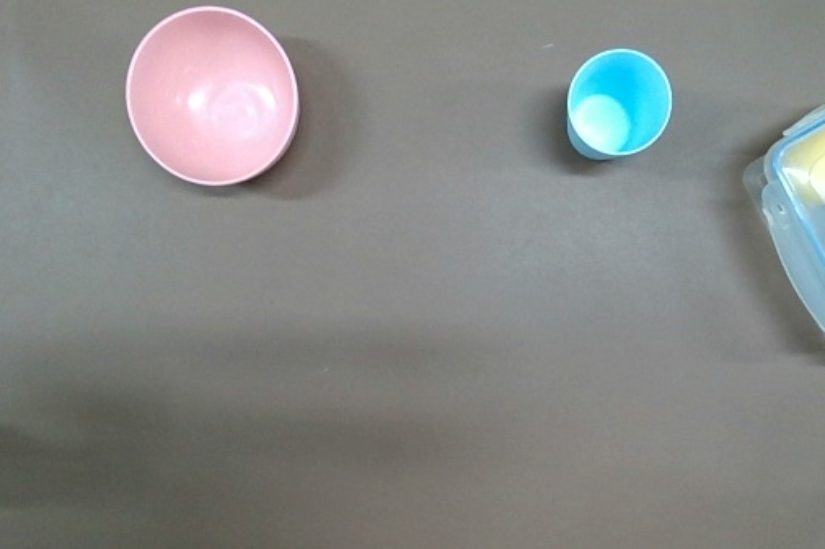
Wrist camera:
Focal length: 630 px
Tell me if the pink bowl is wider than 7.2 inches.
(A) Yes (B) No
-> B
